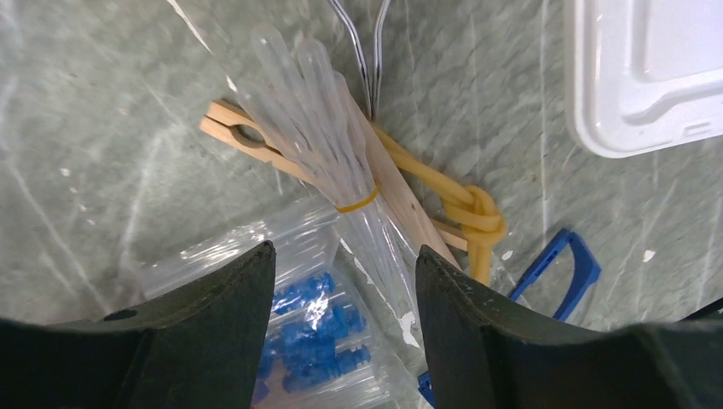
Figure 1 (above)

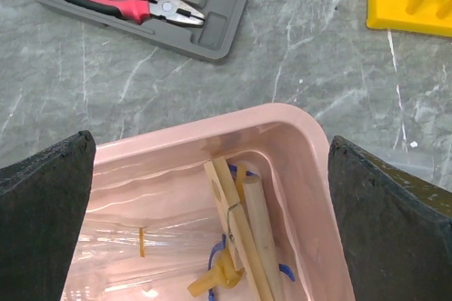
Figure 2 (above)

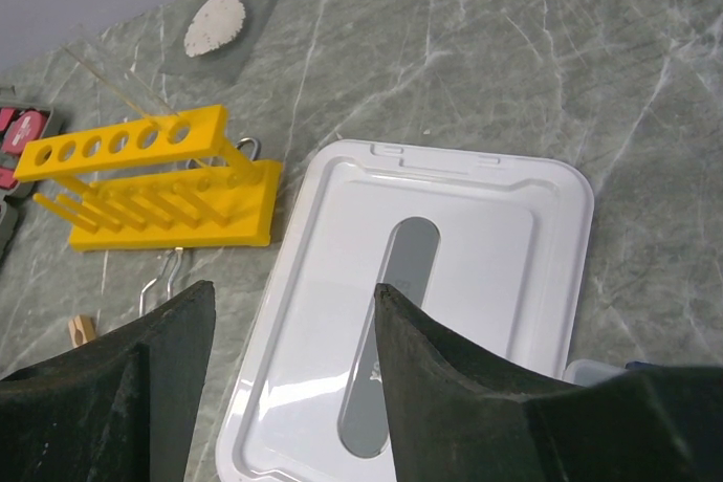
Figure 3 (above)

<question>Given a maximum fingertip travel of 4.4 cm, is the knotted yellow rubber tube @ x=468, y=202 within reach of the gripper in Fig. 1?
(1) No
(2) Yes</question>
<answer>1</answer>
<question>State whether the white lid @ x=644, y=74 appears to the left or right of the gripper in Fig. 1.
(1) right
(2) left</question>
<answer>1</answer>
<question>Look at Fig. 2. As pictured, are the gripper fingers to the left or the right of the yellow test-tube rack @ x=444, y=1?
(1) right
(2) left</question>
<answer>2</answer>
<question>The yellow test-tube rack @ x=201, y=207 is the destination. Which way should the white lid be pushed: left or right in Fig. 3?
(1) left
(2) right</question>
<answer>1</answer>
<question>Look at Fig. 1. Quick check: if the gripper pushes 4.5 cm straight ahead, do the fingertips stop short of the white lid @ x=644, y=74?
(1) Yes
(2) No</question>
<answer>1</answer>
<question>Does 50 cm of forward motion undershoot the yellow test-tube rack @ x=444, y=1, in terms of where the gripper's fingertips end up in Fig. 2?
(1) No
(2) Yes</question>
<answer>1</answer>
